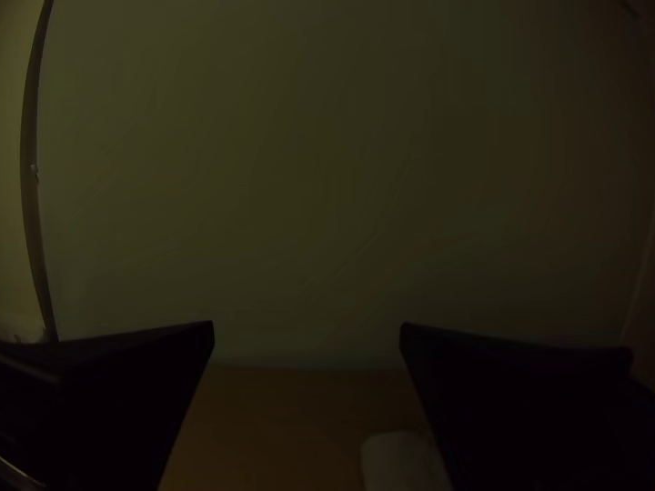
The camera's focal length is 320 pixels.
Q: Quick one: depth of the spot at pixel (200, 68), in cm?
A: about 44.2 cm
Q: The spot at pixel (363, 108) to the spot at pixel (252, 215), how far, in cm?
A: about 26.5 cm
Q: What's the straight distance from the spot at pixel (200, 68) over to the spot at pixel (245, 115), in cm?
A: about 12.2 cm
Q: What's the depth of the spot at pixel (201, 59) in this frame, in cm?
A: about 43.6 cm
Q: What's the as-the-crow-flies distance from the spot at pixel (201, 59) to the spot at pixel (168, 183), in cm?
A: about 22.7 cm
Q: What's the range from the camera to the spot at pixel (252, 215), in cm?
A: about 52.8 cm
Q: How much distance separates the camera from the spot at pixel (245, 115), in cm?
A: about 47.8 cm
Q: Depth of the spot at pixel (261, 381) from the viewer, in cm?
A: about 56.8 cm
